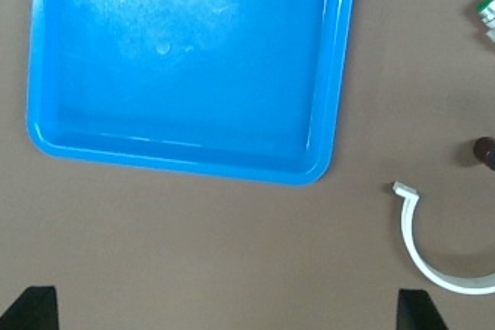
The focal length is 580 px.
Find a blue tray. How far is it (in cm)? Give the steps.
Pixel: (191, 39)
Edges: (31, 28), (342, 64)
Span in pixels = √((342 - 31)² + (64 - 28)²) = 313 px
Real span ≈ 33.2 cm
Depth = focal length × real span / span in pixels = 580 × 33.2 / 313 = 61.5 cm
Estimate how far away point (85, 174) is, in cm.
66.0
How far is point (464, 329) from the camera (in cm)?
67.7
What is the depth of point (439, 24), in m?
0.62
